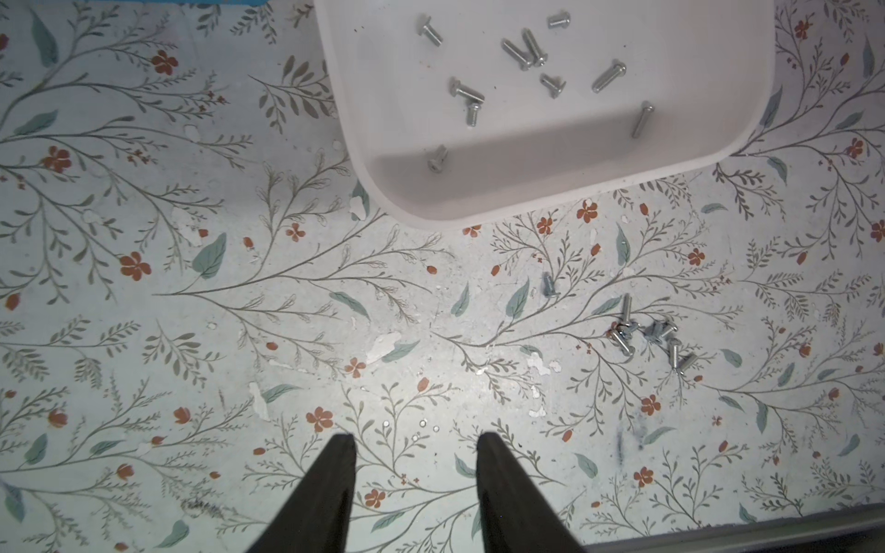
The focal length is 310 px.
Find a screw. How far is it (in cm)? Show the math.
Location: (619, 67)
Edges: (592, 87), (624, 64)
Span in pixels = √((624 − 592)² + (87 − 64)²) = 39 px
Actual span ≈ 2.9 cm
Depth = focal length × actual span / span in pixels = 310 × 2.9 / 39 = 23.1 cm
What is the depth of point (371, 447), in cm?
24.4
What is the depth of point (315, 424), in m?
0.237
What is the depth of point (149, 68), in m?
0.201
